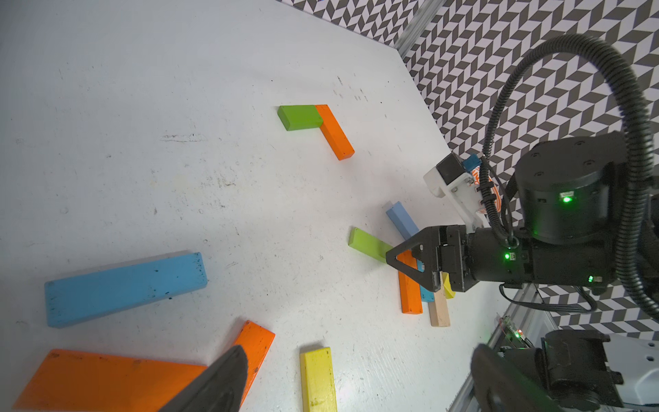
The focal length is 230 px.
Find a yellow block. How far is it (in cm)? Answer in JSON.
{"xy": [319, 393], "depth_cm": 21.7}
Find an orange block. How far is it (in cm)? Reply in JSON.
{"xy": [330, 127], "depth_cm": 37.1}
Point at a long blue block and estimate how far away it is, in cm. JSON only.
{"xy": [88, 296], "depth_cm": 16.0}
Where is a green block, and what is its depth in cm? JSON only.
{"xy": [300, 116], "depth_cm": 34.2}
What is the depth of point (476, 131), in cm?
63.0
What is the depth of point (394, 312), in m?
0.32
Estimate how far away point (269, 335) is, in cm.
21.3
